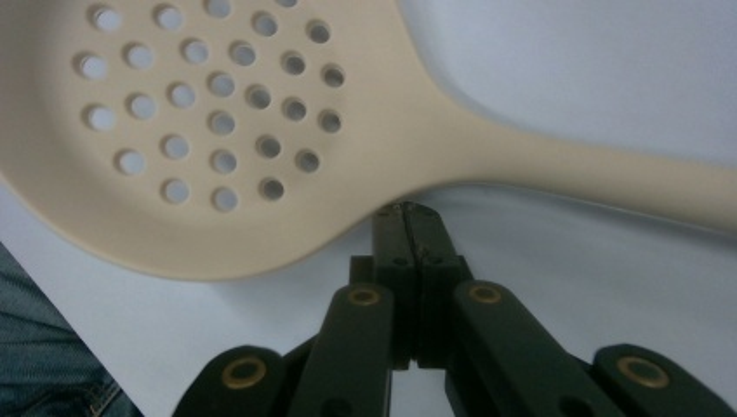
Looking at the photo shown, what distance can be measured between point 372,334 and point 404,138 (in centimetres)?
8.4

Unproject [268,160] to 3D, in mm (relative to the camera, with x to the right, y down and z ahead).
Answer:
(-38, -18, 145)

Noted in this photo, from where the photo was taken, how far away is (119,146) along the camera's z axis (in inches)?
5.70

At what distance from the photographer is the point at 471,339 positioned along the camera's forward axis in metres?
0.064

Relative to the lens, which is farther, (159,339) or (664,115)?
(159,339)

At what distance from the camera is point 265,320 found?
0.150 meters

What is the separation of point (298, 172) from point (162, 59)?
0.064 metres

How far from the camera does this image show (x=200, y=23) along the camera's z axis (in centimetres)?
13.5

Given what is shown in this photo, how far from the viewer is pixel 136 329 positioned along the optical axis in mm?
168

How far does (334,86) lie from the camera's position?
14.6 cm

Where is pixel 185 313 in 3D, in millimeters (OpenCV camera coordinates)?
(-78, 45, 160)

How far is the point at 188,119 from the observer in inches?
5.58

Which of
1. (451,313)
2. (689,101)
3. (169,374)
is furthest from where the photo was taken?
(169,374)

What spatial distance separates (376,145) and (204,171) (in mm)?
67

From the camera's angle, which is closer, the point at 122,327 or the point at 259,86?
the point at 259,86

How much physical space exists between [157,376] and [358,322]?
0.483ft

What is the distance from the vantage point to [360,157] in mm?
142

